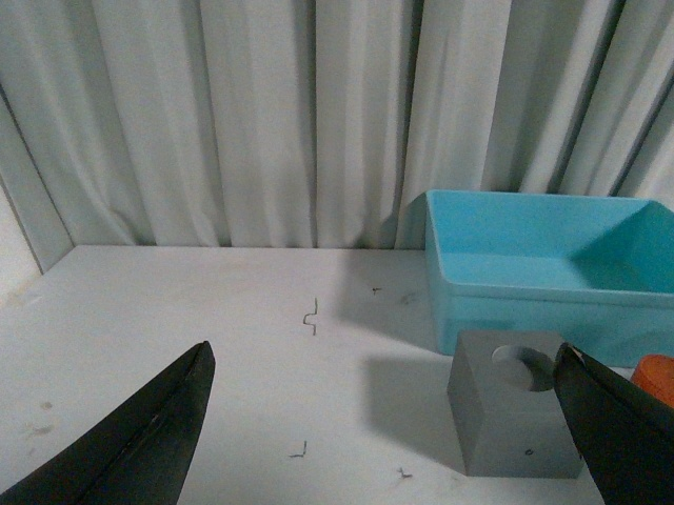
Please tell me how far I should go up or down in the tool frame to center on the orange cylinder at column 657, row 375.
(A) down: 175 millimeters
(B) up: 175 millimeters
(A)
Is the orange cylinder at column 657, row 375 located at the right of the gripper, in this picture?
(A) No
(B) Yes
(B)
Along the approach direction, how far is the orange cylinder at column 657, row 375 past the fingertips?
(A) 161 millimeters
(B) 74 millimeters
(A)
